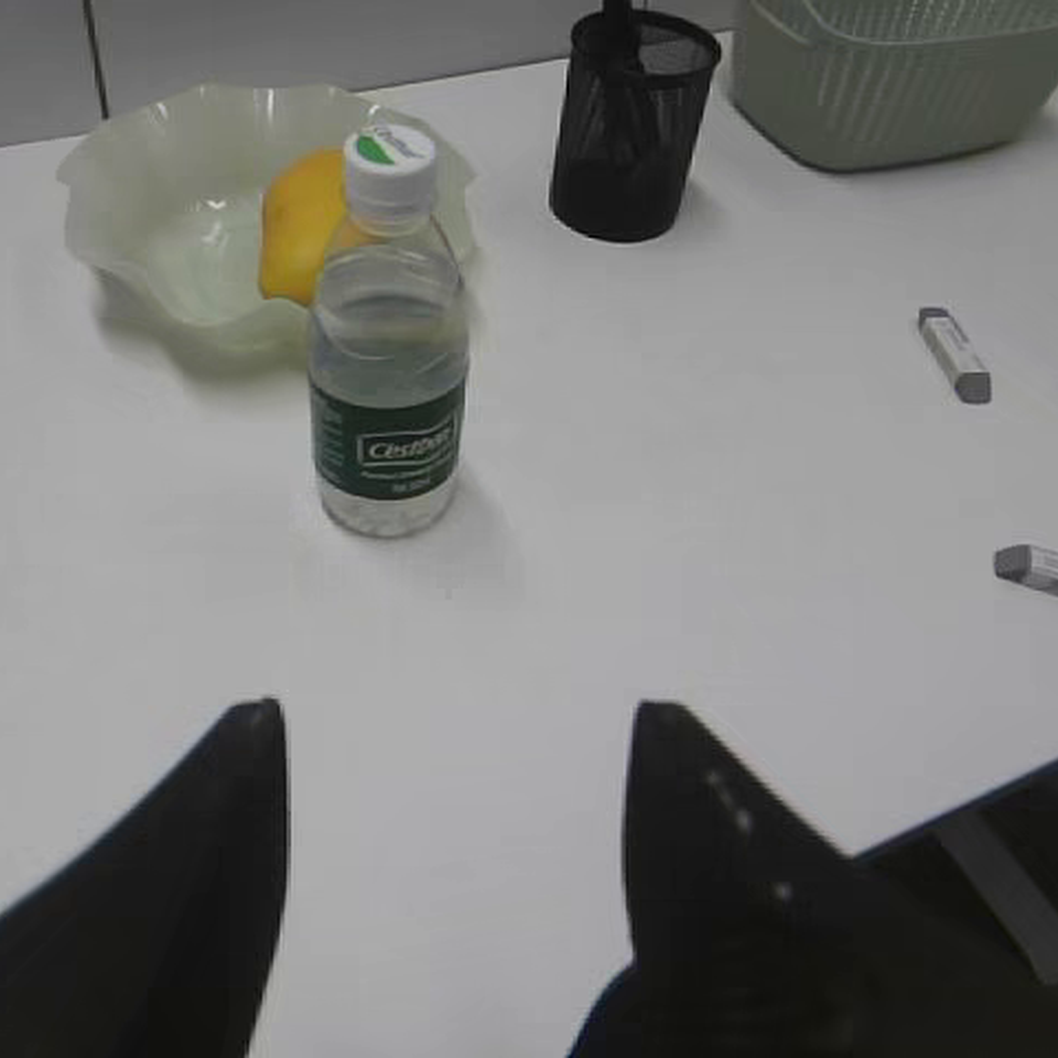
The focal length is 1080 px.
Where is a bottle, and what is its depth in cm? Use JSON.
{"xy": [389, 362], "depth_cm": 38.9}
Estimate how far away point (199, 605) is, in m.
0.428
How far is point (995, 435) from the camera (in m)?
0.523
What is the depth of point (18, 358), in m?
0.524
